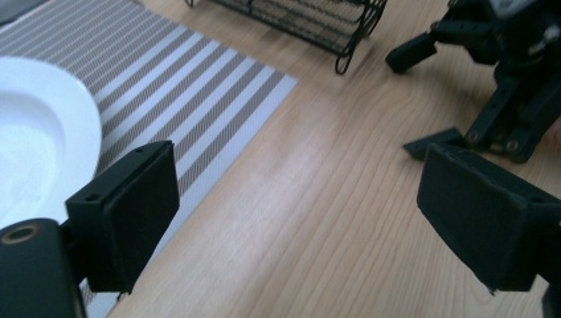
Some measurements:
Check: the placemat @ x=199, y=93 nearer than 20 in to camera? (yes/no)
yes
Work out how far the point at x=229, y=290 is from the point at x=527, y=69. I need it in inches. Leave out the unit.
9.5
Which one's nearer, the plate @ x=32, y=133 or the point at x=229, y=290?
point at x=229, y=290
